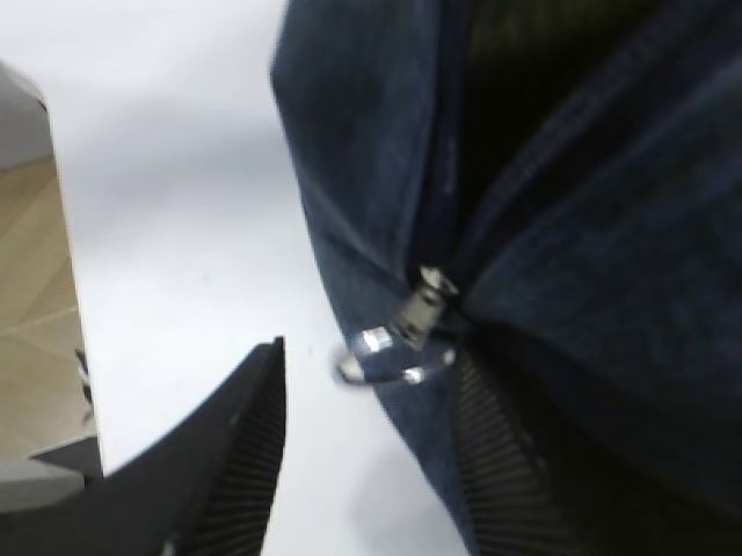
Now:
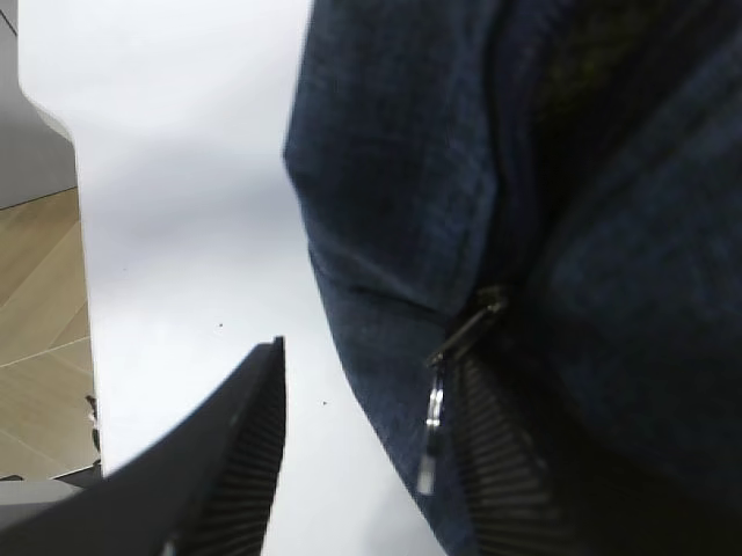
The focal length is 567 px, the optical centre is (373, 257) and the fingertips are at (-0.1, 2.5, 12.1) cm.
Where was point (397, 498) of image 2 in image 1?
[390, 450]
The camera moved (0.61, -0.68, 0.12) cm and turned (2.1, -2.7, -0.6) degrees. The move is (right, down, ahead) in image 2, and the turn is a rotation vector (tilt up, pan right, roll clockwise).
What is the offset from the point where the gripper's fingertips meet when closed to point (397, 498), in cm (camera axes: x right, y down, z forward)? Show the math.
In image 1: (390, 450)
Lens distortion: small
Corrected for the turn = (390, 450) rotated by (-2.1, 2.7, 0.6) degrees = (415, 474)
Shift in y = 474 - 498 = -24 px
Pixels from centre = 474 - 257 = 217 px
Depth = (focal length * move down - pixels from centre * move ahead) / shift = (567 * (-0.68) - 217 * 0.12) / (-24) = (-385.56 - 26.04) / (-24) = -411.6 / (-24) = 17.2 cm
Right of the camera = (x - centre x) * depth / focal length = (397 - 373) * 17.2 / 567 = 0.7 cm
Down from the camera = (y - centre y) * depth / focal length = (498 - 257) * 17.2 / 567 = 7.3 cm
From the fingertips = (right, down, depth) - fingertips = (0.7, 7.3, 17.2) - (-0.1, 2.5, 12.1) = (0.8, 4.8, 5.1) cm
Would closing now pinch that exact spot? no
